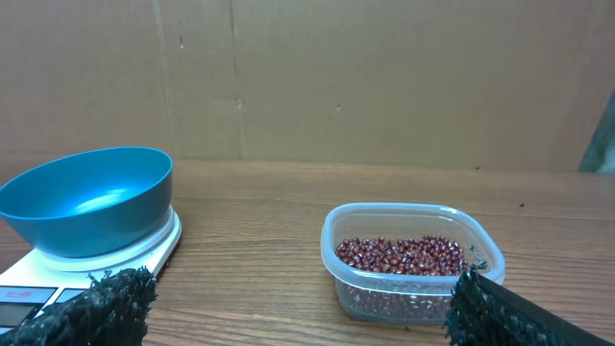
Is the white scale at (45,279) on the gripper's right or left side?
Left
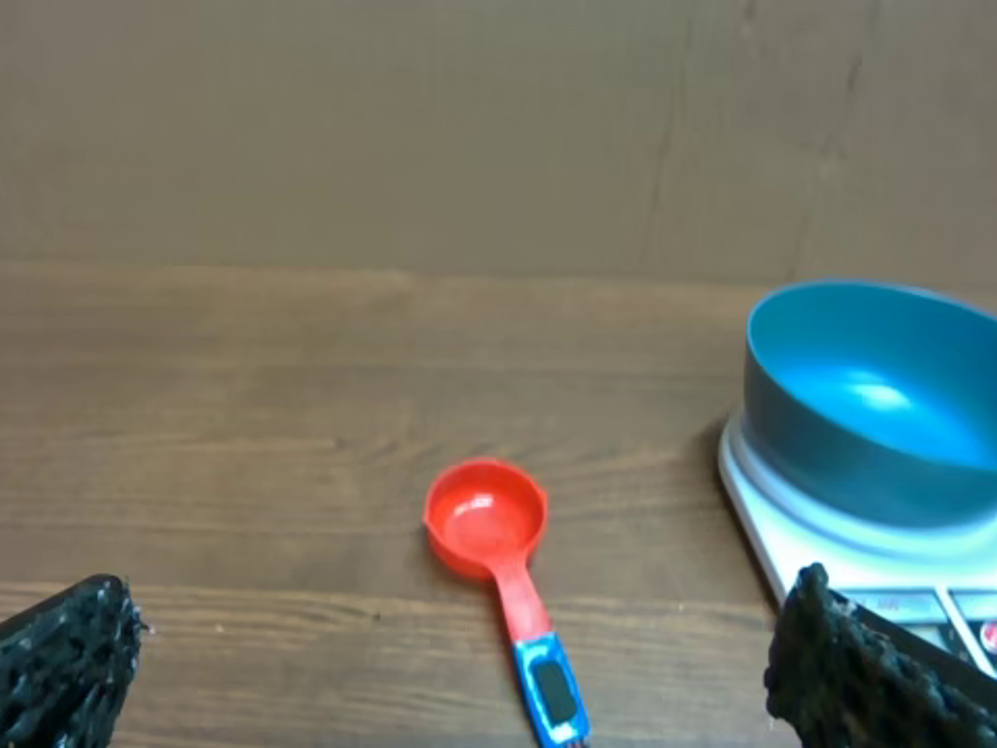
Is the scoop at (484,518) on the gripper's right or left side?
Right
